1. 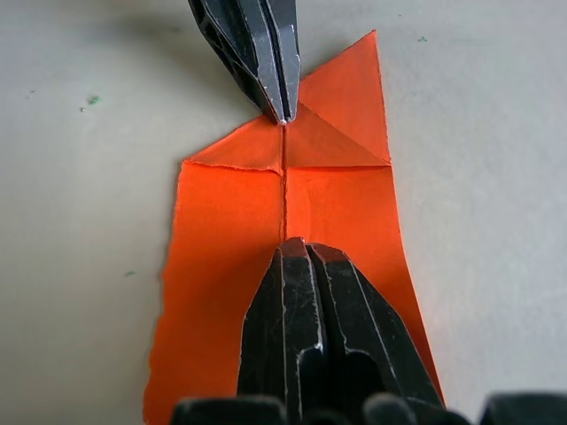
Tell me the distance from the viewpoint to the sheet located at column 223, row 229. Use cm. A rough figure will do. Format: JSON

{"estimate_cm": 11}

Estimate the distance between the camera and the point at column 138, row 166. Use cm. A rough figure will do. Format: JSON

{"estimate_cm": 11}

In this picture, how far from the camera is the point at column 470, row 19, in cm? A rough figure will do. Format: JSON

{"estimate_cm": 15}

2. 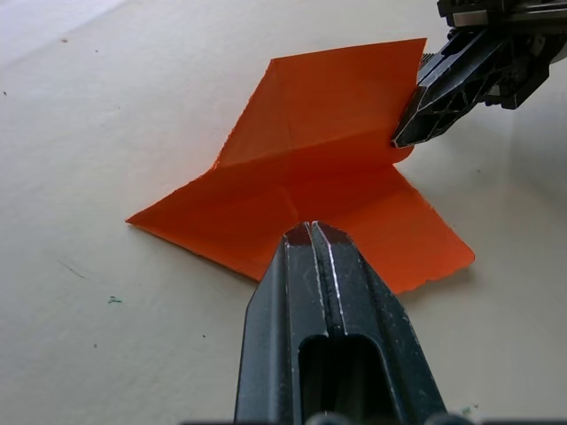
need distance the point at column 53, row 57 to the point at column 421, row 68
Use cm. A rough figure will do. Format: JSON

{"estimate_cm": 21}

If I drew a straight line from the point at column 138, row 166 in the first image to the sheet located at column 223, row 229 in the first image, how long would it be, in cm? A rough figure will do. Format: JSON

{"estimate_cm": 3}

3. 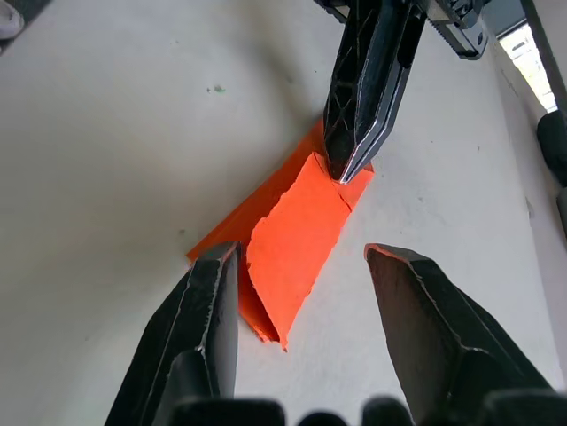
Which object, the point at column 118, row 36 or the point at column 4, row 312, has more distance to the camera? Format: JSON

{"estimate": "point at column 118, row 36"}

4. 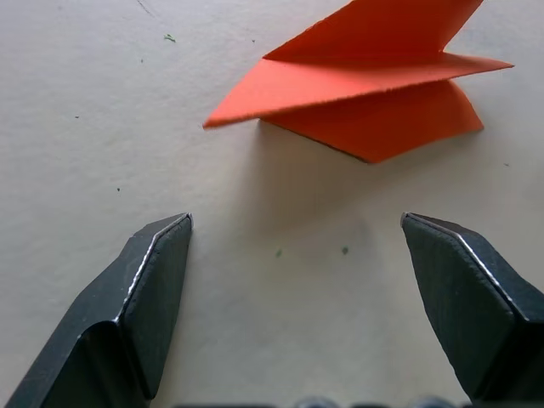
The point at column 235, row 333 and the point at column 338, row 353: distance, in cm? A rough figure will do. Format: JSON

{"estimate_cm": 3}

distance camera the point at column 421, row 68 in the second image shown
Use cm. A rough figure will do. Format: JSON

{"estimate_cm": 18}

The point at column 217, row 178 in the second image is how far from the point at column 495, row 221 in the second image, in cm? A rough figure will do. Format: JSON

{"estimate_cm": 15}

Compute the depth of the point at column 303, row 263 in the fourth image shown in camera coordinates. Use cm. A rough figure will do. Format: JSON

{"estimate_cm": 11}

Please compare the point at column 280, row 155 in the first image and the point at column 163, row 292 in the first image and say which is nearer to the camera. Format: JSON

{"estimate": "point at column 163, row 292 in the first image"}

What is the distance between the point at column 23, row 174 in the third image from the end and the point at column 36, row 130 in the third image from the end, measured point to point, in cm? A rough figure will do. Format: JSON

{"estimate_cm": 3}

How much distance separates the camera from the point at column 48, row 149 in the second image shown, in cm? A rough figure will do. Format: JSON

{"estimate_cm": 17}

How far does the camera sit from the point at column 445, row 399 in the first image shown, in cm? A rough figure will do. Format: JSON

{"estimate_cm": 9}

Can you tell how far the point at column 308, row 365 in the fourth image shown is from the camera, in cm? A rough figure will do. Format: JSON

{"estimate_cm": 10}

